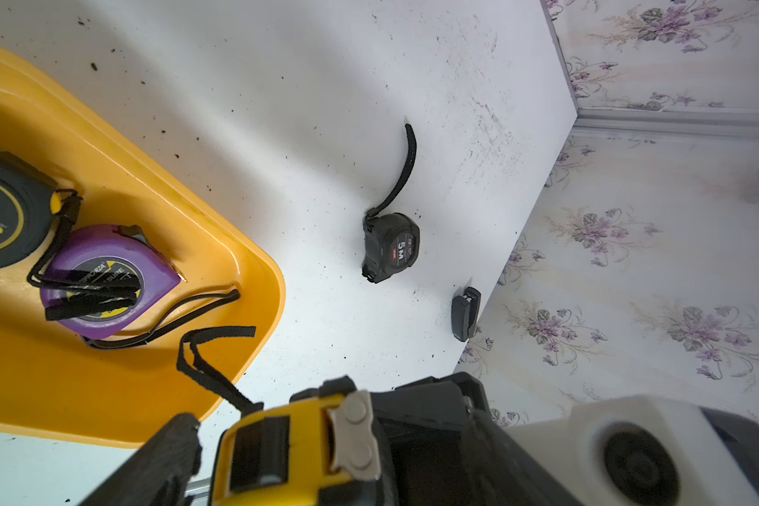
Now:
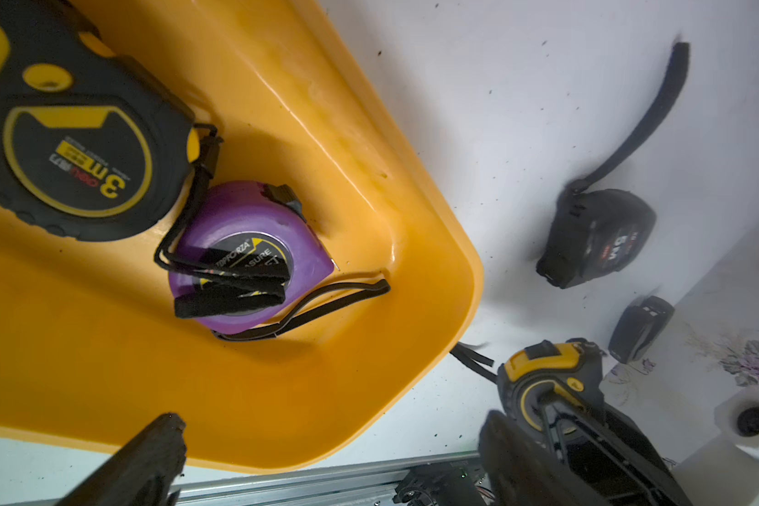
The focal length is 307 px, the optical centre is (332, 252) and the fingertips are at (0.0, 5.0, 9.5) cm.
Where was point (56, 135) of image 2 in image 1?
out of view
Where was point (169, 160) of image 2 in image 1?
[37, 213]
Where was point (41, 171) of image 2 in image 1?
out of view
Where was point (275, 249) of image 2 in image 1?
[126, 268]
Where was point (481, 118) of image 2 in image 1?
[285, 173]
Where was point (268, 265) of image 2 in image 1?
[123, 280]
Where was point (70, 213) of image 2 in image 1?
out of view
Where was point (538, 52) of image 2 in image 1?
[313, 132]
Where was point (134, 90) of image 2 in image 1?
[9, 173]
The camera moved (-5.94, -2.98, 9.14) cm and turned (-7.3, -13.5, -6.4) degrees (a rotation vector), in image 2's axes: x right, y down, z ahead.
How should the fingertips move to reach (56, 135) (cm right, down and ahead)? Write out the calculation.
In image 1: out of view, so can't triangulate
Depth: about 9.5 cm
Right of the camera: about -8.5 cm
Down from the camera: about -3.4 cm
Offset = (right, down, depth) - fingertips = (-8.5, -3.4, 9.5) - (0.0, 5.0, 9.5) = (-8.5, -8.4, 0.0) cm
Is that point where the fingertips would close? no
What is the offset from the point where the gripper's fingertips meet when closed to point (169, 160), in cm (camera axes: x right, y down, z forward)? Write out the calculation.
In image 1: (37, 213)
Lens distortion: small
Without the rotation = (37, 213) rotated by (7.3, 13.5, 6.4) degrees = (153, 158)
Disparity in x = 153 - 169 = -16 px
Pixels from centre = 153 - 332 = -179 px
Depth = (focal length * move right - pixels from centre * move ahead) / disparity = (307 * (-5.94) - (-179) * 9.14) / (-16) = (-1823.58 - (-1636.06)) / (-16) = -187.52 / (-16) = 11.7 cm
Right of the camera: about -6.2 cm
Down from the camera: about -3.2 cm
Offset = (right, down, depth) - fingertips = (-6.2, -3.2, 11.7) - (0.0, 5.0, 9.5) = (-6.2, -8.2, 2.2) cm
Is that point where the fingertips would close? no
